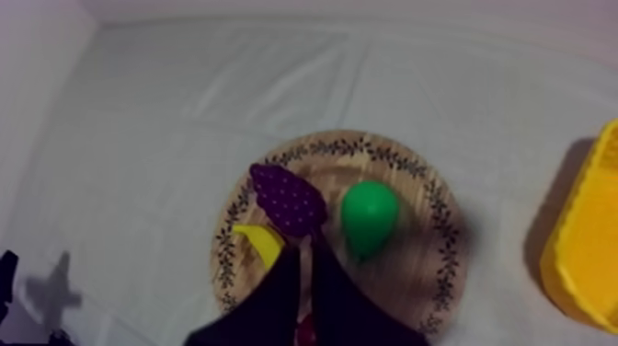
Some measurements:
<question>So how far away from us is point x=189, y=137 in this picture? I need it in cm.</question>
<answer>It's 51.9 cm away.</answer>
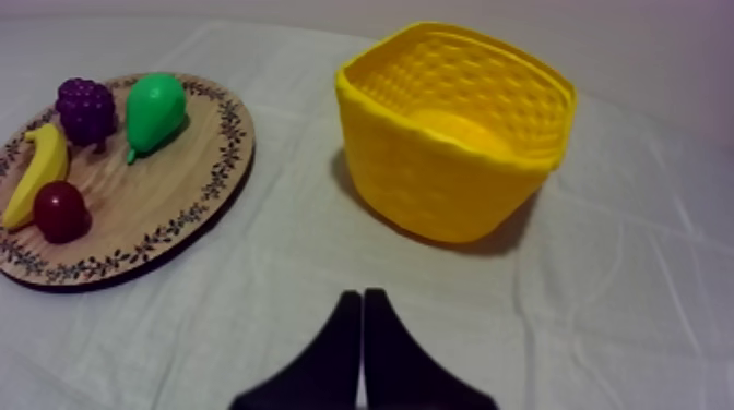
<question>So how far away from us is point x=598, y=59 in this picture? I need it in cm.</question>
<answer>It's 57.6 cm away.</answer>
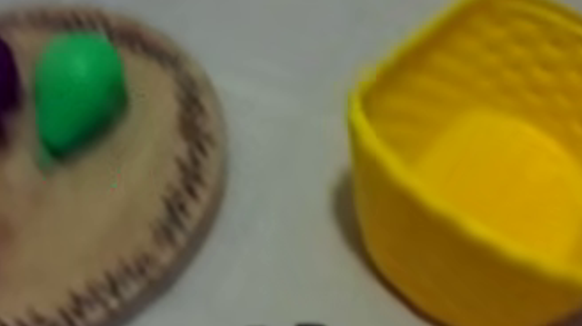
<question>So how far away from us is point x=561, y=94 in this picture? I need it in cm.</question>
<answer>It's 48.6 cm away.</answer>
